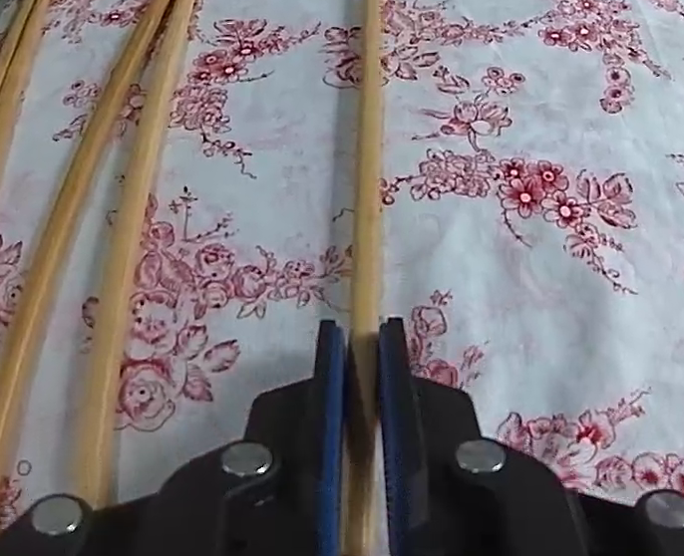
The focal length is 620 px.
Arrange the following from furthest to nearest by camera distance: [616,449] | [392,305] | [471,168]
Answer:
1. [471,168]
2. [392,305]
3. [616,449]

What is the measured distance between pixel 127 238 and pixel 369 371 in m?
0.07

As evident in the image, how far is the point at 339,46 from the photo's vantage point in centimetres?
19.3

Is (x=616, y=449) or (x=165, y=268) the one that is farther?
(x=165, y=268)

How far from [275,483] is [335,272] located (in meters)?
0.07

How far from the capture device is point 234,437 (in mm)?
125

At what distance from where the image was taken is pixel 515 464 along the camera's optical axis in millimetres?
81

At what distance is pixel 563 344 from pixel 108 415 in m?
0.10

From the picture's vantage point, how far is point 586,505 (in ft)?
0.26

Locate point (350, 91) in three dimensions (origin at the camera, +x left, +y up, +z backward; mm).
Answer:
(-2, 57, -181)

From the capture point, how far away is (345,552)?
11.1cm

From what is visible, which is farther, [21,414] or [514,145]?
[514,145]

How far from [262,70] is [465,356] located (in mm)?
112

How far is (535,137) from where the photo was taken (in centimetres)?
17.0

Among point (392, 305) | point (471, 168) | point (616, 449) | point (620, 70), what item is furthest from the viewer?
point (620, 70)

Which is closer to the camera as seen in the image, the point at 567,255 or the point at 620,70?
the point at 567,255

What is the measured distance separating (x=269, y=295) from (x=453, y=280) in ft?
0.14

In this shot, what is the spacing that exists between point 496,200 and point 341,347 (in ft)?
0.22

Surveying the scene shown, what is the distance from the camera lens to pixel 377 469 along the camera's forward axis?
0.12m

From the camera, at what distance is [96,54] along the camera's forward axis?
195 millimetres

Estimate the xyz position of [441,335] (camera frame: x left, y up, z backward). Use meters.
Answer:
(-0.022, -0.013, -0.137)

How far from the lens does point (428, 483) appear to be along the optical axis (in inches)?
3.27

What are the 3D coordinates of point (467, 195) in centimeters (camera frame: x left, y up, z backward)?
(-3.3, 2.1, -15.8)
